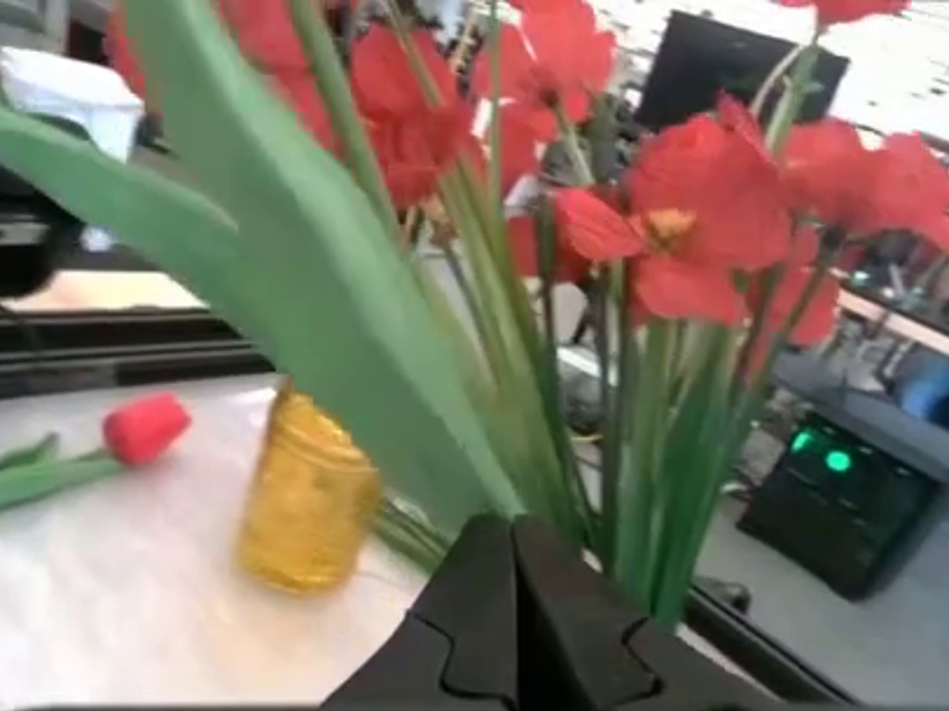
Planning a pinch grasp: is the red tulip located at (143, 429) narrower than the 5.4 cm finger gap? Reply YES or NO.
YES

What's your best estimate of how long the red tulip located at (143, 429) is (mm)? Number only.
46

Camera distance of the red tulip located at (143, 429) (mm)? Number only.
405

